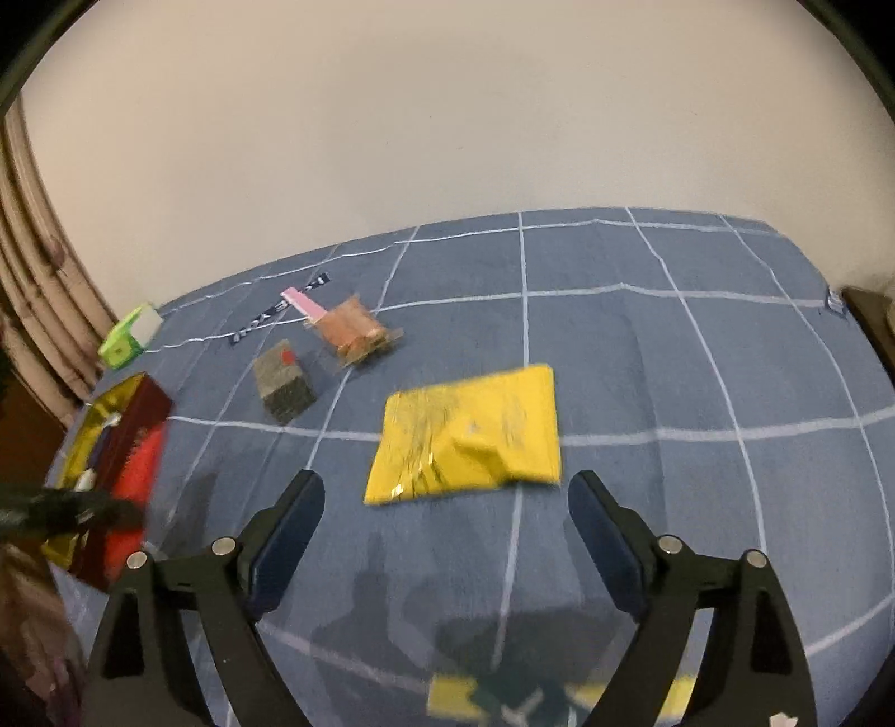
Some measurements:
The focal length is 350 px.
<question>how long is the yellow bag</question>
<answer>Roughly 9.3 cm.</answer>
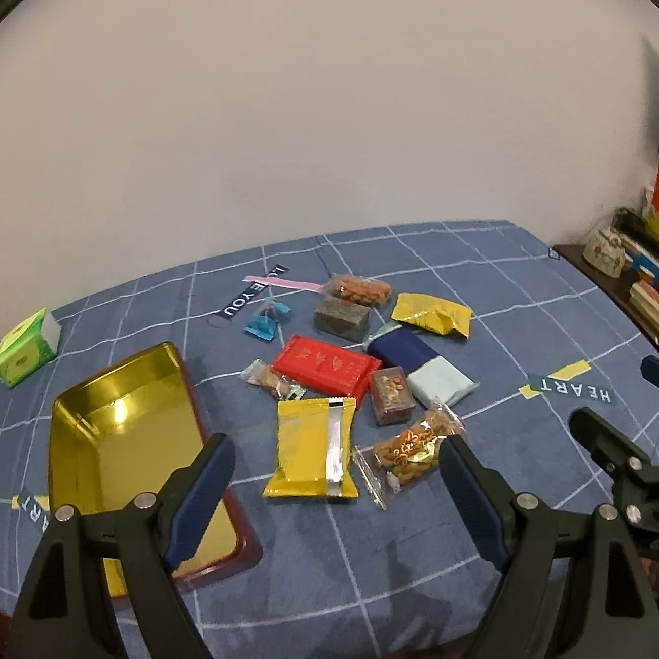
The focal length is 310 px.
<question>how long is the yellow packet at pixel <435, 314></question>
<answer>Roughly 9.6 cm.</answer>
